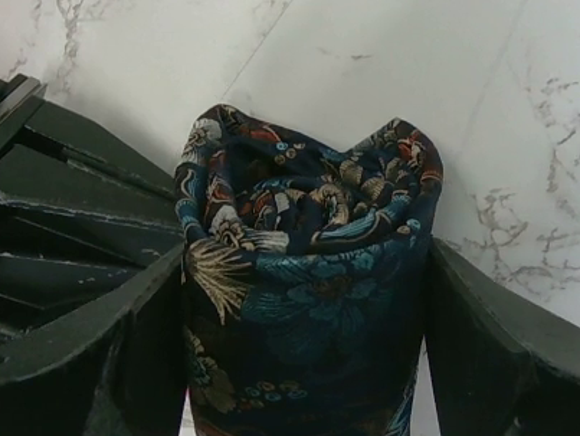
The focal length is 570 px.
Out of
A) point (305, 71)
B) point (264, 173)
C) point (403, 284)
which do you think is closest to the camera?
point (403, 284)

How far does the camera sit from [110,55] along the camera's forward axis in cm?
20.2

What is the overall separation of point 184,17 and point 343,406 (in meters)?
0.126

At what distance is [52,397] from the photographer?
0.224 feet

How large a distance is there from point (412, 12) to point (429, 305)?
7.5cm

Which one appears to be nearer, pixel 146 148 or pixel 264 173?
pixel 264 173

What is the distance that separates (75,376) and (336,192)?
7.2cm

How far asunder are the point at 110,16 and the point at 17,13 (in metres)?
0.052

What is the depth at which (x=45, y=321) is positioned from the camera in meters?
0.184

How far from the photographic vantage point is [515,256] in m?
0.146

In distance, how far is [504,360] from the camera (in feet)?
0.280

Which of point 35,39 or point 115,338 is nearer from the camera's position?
point 115,338

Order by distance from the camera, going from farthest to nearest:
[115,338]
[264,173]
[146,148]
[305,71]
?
[146,148] → [305,71] → [264,173] → [115,338]

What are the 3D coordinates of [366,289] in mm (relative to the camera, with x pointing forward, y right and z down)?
(112, 15, 14)

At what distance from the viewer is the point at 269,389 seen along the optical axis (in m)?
0.120

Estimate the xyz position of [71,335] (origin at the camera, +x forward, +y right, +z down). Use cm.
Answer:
(8.7, -3.2, 1.7)

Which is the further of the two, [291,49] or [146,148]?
[146,148]

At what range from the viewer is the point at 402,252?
11.4cm

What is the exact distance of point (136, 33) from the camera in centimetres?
19.2

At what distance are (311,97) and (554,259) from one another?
0.079 metres

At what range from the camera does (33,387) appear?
0.064 meters

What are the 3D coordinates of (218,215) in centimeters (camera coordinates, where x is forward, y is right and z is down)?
(11.8, -1.5, -0.1)

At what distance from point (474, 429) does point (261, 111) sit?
0.359 ft
